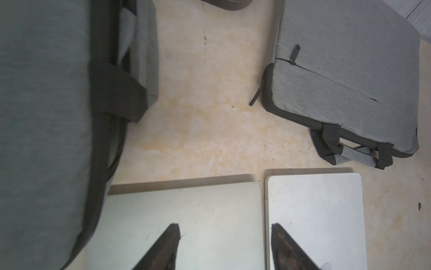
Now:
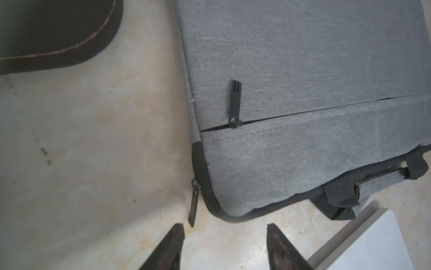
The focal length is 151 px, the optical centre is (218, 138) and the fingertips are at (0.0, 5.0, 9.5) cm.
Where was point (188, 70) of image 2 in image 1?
[279, 31]
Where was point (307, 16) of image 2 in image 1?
[342, 35]
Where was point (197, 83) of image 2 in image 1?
[281, 37]
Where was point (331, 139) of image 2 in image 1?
[335, 100]
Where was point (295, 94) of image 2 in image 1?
[324, 67]
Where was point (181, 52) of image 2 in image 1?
[278, 23]
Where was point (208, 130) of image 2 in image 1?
[279, 58]
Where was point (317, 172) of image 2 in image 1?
[322, 110]
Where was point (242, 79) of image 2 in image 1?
[301, 46]
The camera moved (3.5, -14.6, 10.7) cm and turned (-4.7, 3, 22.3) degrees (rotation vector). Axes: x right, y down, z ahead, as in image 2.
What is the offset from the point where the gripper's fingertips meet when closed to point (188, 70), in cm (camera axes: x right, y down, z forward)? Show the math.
In image 1: (279, 31)
Lens distortion: small, but non-square pixels can throw off triangulation
Depth by eye: about 10.9 cm
Right of the camera: about -2.1 cm
Down from the camera: about -4.6 cm
Offset = (right, down, depth) - fingertips = (-2.1, -4.6, 10.9) - (0.0, 5.0, 9.5) = (-2.1, -9.6, 1.4) cm
Between the fingers? no
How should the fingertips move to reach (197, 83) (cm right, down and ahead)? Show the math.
In image 1: (281, 37)
Lens distortion: small, but non-square pixels can throw off triangulation
Depth by eye: about 10.9 cm
Right of the camera: about -1.5 cm
Down from the camera: about -3.7 cm
Offset = (right, down, depth) - fingertips = (-1.5, -3.7, 10.9) - (0.0, 5.0, 9.5) = (-1.5, -8.7, 1.4) cm
Between the fingers? no
